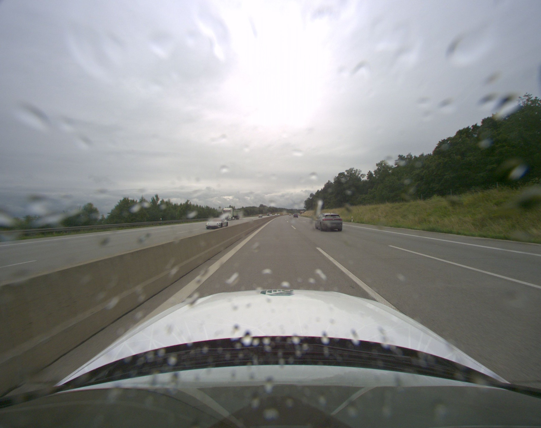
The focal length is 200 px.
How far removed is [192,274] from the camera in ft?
16.8

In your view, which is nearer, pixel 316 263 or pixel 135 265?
pixel 135 265

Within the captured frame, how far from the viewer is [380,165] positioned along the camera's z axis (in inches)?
3147

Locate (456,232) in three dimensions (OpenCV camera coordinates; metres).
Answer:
(13.32, 1.45, 14.79)

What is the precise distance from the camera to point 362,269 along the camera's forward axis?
5332 millimetres

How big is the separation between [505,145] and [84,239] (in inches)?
1931

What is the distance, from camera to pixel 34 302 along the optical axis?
2121 millimetres

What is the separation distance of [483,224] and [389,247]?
46.3 ft

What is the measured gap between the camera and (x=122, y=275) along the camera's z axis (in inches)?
129

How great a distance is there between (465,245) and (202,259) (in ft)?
37.3

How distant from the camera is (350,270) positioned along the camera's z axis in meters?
5.35

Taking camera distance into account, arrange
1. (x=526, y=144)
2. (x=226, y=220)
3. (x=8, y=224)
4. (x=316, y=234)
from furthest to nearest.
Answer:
(x=8, y=224), (x=526, y=144), (x=226, y=220), (x=316, y=234)

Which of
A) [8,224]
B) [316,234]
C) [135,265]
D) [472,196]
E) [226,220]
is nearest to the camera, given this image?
[135,265]

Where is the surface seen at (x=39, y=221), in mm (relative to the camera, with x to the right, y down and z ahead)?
(-57239, 2124, 49454)

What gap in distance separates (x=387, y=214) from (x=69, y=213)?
80817 mm

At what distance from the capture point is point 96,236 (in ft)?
58.6

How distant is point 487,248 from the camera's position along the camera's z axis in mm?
8355

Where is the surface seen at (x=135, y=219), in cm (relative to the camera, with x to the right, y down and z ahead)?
(-2640, 133, 3842)

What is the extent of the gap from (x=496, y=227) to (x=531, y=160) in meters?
26.4

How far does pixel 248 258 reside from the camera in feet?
23.0

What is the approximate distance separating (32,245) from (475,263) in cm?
2252

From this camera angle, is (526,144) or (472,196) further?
(526,144)

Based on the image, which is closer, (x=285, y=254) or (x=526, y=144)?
(x=285, y=254)
